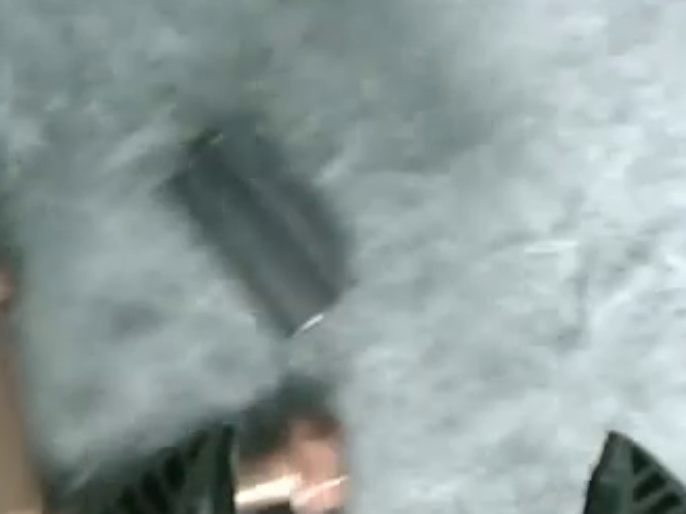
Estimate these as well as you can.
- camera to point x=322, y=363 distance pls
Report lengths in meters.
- Roughly 0.175 m from the viewpoint.
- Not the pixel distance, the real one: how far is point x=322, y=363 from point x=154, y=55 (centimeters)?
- I'd say 6.4 cm.
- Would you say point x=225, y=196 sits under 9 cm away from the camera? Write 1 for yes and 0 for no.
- 0
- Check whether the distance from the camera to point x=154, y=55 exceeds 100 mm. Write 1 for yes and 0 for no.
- 1
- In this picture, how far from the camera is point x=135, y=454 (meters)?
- 0.172 m, roughly.
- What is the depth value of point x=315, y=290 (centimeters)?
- Depth: 17.0 cm.
